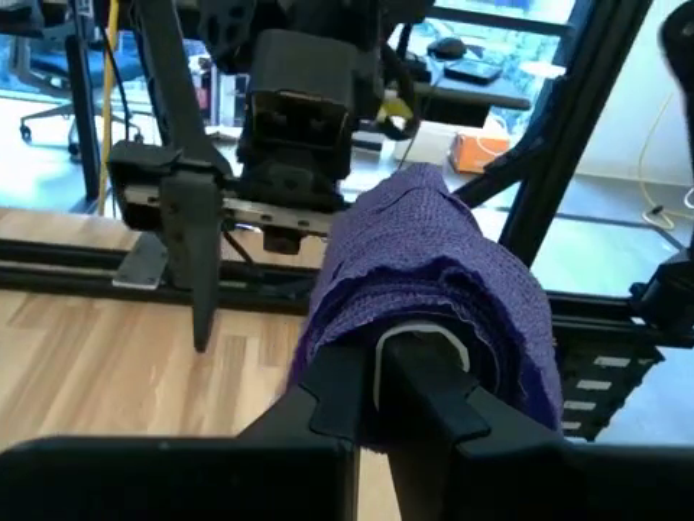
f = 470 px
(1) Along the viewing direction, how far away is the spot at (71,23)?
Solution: That's 60.1 in.
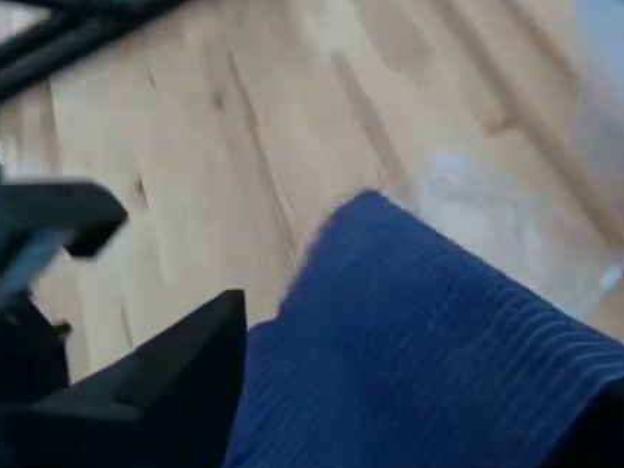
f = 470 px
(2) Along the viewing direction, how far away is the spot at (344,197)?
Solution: That's 16.0 in.
